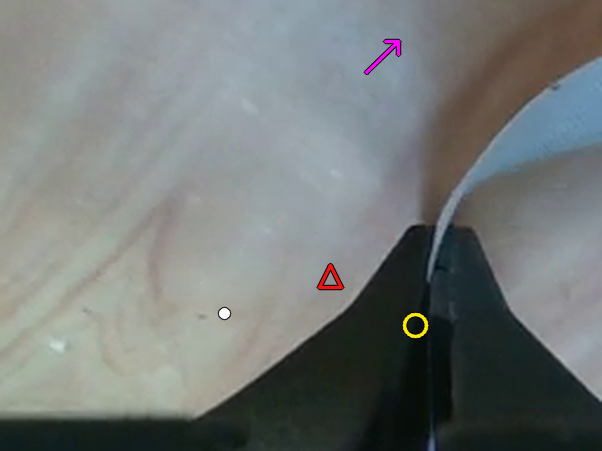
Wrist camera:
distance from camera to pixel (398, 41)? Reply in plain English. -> Roughly 127 millimetres.
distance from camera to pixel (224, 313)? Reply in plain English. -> It's about 180 millimetres away.
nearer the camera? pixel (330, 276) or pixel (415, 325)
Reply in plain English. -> It's pixel (415, 325).
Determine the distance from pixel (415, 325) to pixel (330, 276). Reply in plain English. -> It comes to 59 millimetres.
